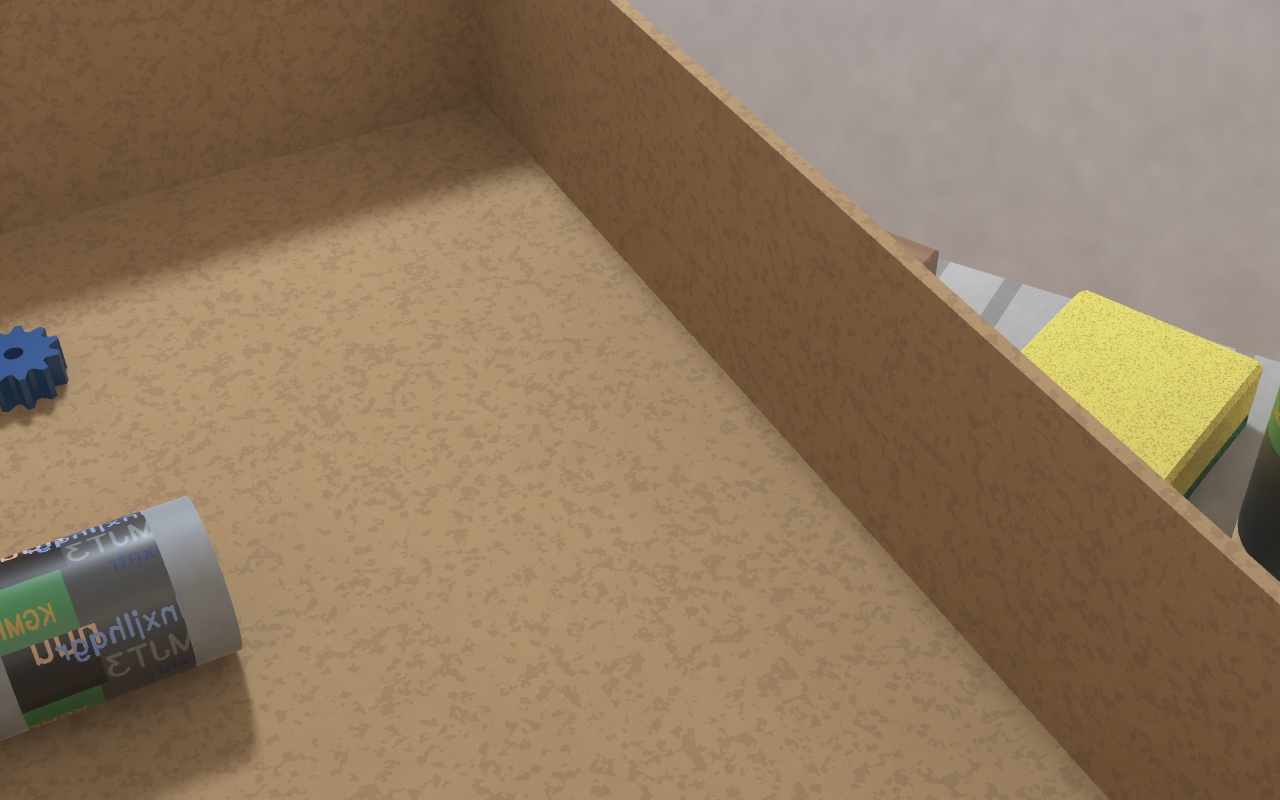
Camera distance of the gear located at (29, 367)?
25.1 inches

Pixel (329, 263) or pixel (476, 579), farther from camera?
Pixel (329, 263)

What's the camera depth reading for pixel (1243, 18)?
35.1 inches

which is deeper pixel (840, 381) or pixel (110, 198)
Pixel (110, 198)

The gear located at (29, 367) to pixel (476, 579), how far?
7.9 inches

